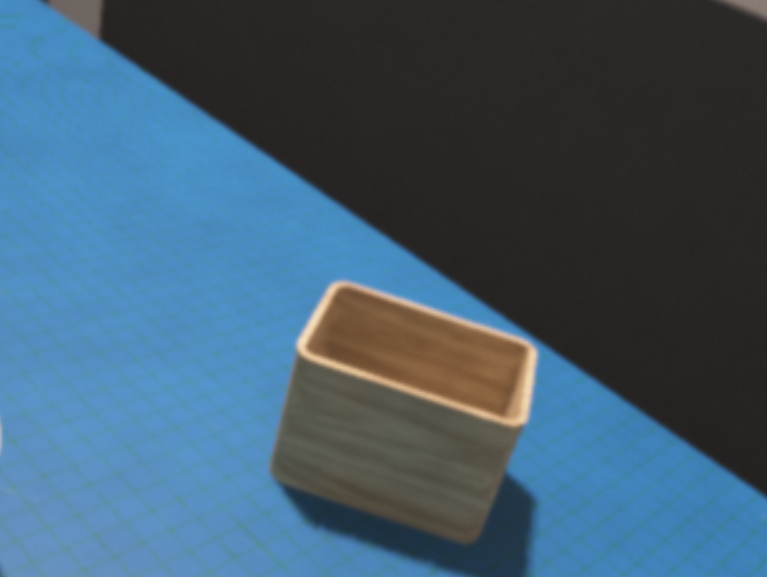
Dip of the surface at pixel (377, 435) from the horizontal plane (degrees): 90
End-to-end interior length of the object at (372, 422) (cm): 8.3
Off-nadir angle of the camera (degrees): 61
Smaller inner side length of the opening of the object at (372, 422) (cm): 5.7
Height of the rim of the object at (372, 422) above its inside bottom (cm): 5.7
